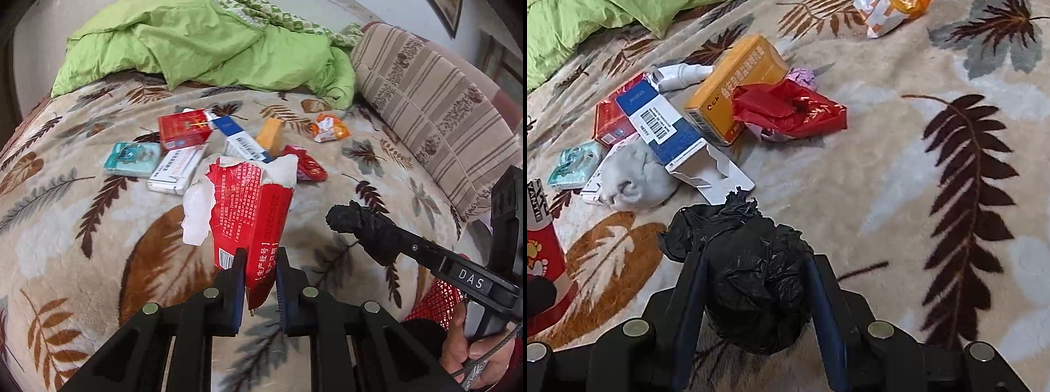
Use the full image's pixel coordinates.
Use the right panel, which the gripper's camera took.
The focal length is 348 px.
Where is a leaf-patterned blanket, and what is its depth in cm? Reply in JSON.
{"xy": [986, 177], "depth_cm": 16.8}
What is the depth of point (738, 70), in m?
0.290
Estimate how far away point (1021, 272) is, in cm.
12.6
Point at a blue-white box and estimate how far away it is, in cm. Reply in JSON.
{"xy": [662, 126], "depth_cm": 25.9}
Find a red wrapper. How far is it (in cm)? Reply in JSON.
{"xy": [794, 112], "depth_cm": 25.4}
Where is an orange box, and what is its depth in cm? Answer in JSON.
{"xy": [732, 80], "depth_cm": 28.6}
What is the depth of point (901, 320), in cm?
14.4
